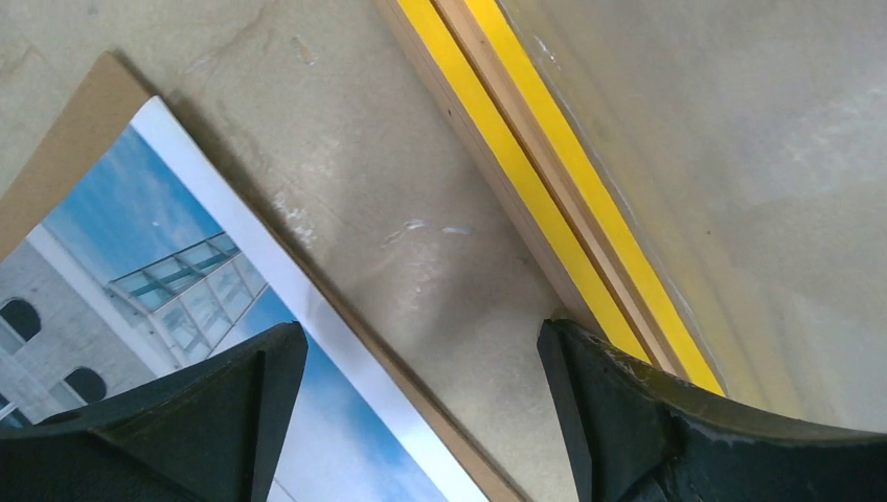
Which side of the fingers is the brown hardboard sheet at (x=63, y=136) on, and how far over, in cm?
From here, 12.7 cm to the left.
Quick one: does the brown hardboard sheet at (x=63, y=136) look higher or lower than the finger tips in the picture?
In the picture, the brown hardboard sheet at (x=63, y=136) appears higher than the finger tips.
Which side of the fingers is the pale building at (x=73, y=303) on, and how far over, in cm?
From here, 14.1 cm to the left.
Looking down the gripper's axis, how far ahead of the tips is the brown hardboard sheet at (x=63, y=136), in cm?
Something like 5.4 cm.
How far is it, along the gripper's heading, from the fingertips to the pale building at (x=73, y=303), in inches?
Approx. 0.9 in.
